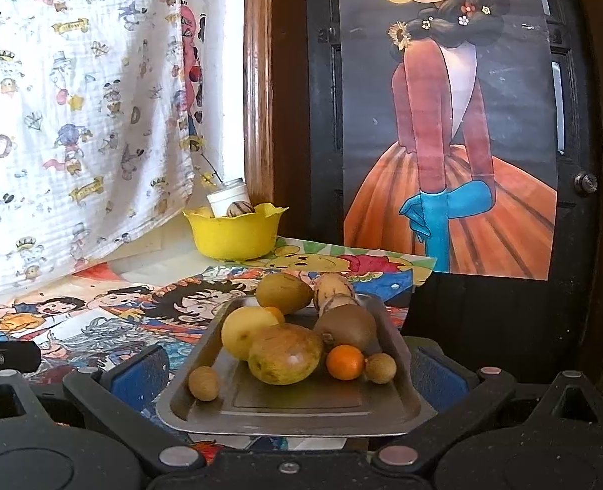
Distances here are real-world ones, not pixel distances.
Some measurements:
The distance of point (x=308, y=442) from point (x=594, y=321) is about 96 cm.
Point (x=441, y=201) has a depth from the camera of 94 cm.
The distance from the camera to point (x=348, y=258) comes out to 77 cm.
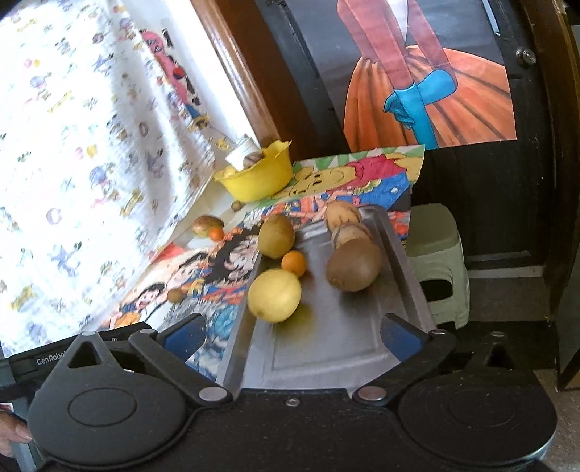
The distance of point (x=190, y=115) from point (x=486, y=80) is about 86 cm.
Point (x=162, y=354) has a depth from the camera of 7 cm.
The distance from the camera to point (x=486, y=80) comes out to 53 cm.
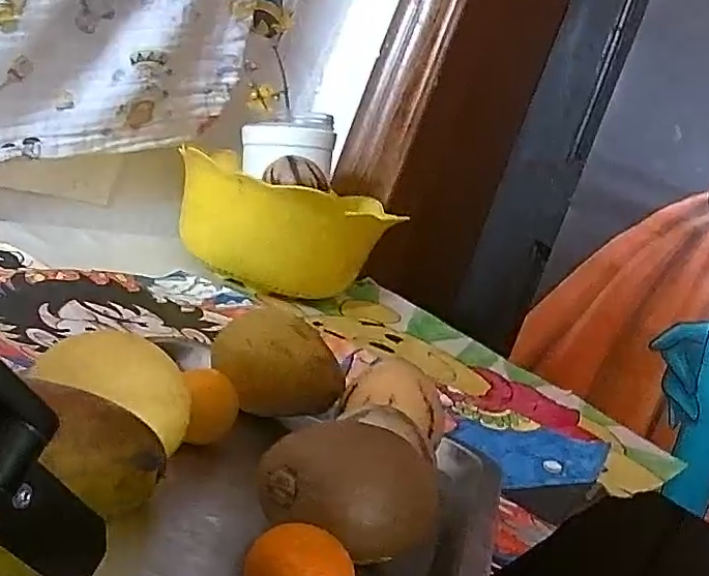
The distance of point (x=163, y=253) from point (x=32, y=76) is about 21 cm.
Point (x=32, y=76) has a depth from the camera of 56 cm.
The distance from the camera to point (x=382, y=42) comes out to 81 cm.
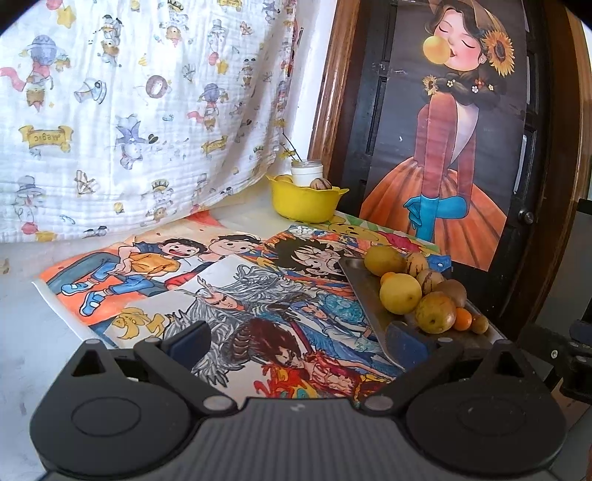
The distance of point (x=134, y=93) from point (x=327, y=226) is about 56 cm.
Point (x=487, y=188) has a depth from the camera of 85 cm.
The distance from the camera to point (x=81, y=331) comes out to 19 cm.
